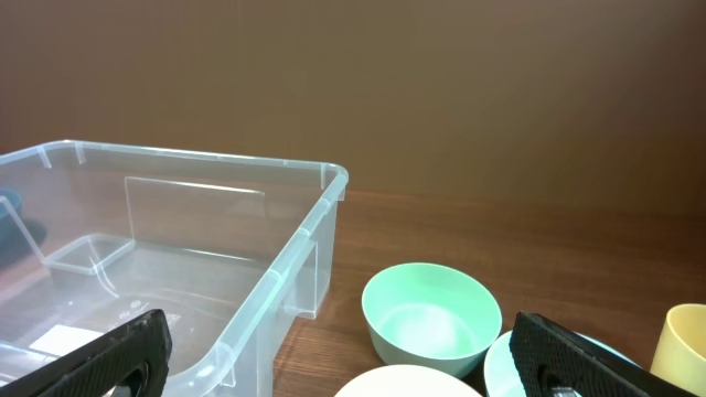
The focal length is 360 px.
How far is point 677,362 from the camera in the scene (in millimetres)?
235

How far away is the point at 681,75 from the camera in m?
0.499

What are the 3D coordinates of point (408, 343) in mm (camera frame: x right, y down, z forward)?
(54, 135, 329)

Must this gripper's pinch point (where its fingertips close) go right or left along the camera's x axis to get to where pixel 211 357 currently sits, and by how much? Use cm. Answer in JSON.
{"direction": "left", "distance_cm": 6.0}

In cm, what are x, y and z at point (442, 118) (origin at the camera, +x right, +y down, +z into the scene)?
(14.8, -12.5, 57.0)

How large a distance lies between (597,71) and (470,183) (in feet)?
0.789

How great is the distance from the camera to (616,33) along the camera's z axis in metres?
0.488

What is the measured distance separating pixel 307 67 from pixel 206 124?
0.693 feet

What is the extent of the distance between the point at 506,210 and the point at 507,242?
0.341 ft

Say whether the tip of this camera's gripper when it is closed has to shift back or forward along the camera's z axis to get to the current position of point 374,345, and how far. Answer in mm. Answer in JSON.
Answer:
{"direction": "forward", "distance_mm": 211}

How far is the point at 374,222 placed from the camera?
54.0cm

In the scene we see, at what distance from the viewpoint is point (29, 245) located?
1.346ft

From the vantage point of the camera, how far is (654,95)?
51.4 cm

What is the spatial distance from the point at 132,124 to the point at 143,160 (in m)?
0.294

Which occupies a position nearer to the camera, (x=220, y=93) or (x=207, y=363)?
(x=207, y=363)

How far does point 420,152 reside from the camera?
0.599 meters

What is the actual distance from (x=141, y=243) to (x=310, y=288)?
0.269 m

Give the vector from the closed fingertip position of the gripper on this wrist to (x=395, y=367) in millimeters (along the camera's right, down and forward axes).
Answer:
(32, 84, 154)

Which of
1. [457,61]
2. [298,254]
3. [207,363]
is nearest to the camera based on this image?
[207,363]

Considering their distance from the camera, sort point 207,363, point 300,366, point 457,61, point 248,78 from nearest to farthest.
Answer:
point 207,363, point 300,366, point 457,61, point 248,78

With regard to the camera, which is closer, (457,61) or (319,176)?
(319,176)

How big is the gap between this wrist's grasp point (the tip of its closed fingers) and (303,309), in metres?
0.274

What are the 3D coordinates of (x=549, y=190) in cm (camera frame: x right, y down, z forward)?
(33.4, -1.2, 59.4)

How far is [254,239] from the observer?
42.8 cm

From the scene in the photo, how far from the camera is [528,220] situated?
0.555 m

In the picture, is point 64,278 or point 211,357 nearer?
point 211,357

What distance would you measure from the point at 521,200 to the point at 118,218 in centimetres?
61.4
